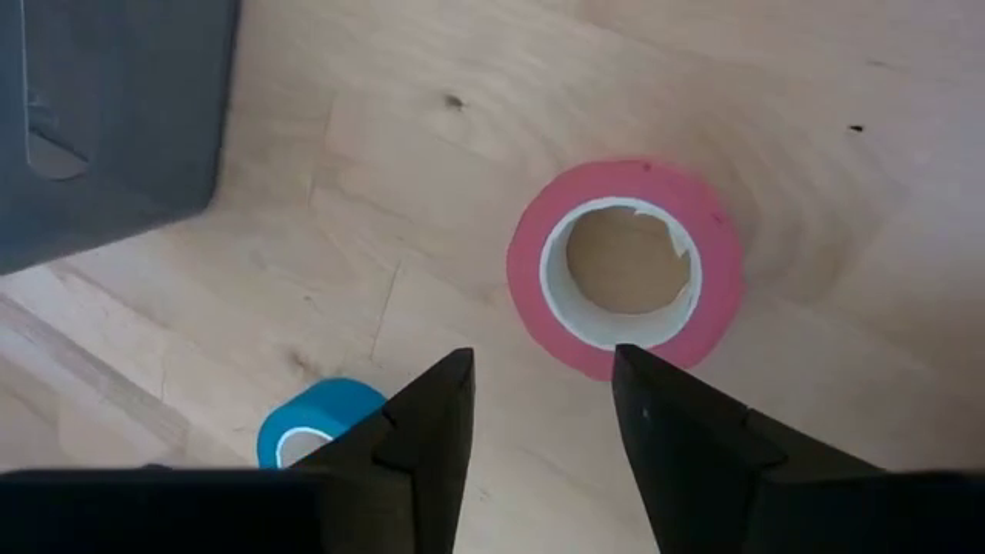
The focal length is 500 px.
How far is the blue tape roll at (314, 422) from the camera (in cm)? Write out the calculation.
Real size ~ 5.5 cm
Edge pixels: (255, 455), (366, 384)
Size in pixels = sqrt((366 - 255)**2 + (455 - 384)**2) = 132 px
Depth = focal length * real size / size in pixels = 500 * 5.5 / 132 = 20.8 cm
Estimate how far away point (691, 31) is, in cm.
13.1
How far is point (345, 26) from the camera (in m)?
0.168
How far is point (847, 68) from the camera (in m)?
0.121
